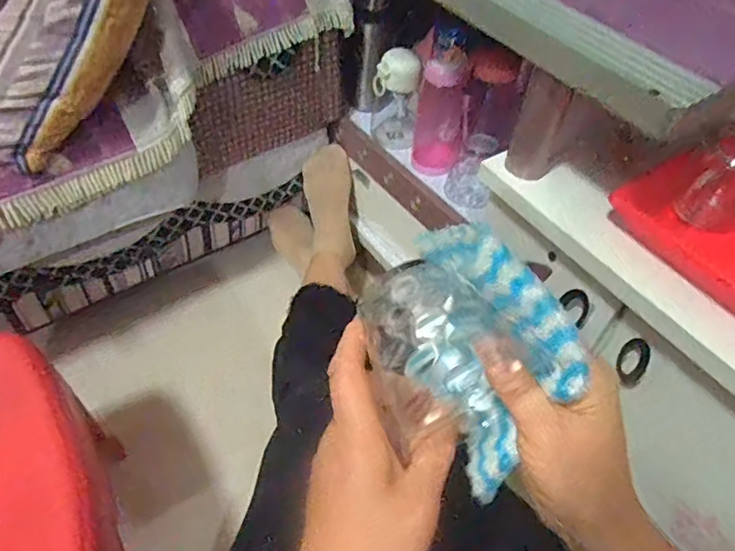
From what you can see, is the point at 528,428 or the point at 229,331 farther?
the point at 229,331

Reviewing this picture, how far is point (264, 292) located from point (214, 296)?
93 millimetres

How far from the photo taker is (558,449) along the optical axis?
264mm

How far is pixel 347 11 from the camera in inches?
32.34

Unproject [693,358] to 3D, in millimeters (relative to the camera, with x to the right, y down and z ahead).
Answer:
(305, 77, 522)

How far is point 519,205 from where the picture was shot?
64.4cm

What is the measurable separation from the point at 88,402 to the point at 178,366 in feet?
0.498

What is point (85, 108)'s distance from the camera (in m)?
0.638

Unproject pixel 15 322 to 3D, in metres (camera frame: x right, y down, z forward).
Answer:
(-0.521, 0.069, 0.826)

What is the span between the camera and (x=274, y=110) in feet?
2.896

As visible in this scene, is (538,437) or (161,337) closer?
(538,437)

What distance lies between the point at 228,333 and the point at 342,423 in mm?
806

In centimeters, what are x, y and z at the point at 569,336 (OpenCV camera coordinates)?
(9.4, 2.8, 26.1)

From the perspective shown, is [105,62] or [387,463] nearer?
[387,463]

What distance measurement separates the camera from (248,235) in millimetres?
1016

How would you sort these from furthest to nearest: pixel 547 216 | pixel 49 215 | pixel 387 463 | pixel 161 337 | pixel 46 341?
pixel 161 337, pixel 46 341, pixel 49 215, pixel 547 216, pixel 387 463

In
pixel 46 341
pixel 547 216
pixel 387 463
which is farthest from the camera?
pixel 46 341

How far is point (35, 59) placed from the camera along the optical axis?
592 millimetres

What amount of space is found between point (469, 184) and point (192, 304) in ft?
1.746

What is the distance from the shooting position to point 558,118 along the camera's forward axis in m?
0.601

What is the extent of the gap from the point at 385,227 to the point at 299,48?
0.330 meters

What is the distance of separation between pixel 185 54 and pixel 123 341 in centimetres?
49.6

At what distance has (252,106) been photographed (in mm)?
837
